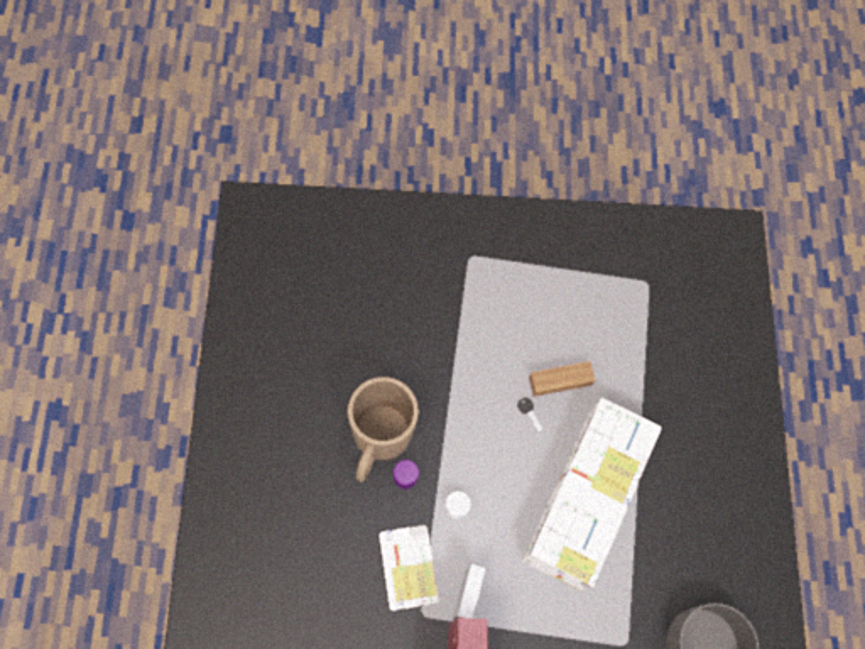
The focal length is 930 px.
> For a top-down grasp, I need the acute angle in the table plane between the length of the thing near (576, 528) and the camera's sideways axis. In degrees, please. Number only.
63
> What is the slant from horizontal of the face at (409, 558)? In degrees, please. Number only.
0
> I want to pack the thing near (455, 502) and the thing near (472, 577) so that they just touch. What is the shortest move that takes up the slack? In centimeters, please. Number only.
5.8
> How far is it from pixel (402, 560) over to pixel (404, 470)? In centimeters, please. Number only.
10.1
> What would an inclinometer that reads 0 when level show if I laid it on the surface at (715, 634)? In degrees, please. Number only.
0
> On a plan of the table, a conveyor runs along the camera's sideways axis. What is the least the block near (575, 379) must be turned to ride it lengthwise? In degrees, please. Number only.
12
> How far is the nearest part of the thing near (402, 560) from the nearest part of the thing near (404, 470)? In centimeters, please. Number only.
4.5
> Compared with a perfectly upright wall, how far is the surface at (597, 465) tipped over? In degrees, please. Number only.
90
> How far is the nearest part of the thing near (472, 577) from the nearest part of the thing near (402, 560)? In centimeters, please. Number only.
2.1
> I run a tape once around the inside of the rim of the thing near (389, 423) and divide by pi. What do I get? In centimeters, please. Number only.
6.8
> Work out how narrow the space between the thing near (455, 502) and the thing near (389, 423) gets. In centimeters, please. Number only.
7.6
